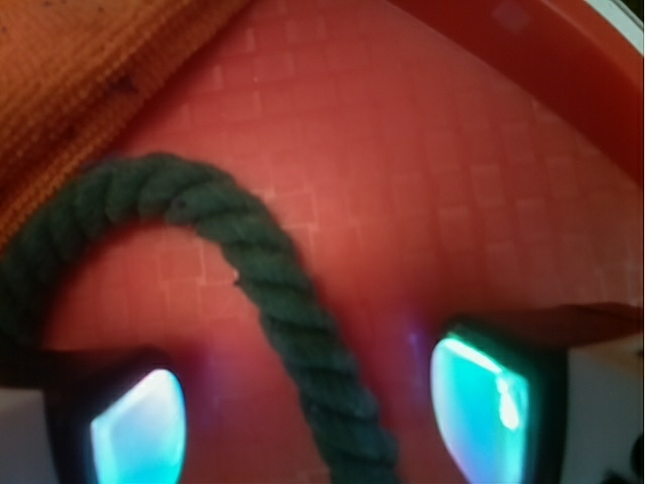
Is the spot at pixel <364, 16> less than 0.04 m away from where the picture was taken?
No.
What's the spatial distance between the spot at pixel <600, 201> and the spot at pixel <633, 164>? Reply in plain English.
Roughly 0.012 m.
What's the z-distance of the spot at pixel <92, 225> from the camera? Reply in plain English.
0.069 m or so.
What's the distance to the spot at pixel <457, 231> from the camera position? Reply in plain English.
The depth is 0.068 m.
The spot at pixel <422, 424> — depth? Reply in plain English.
It's roughly 0.066 m from the lens.
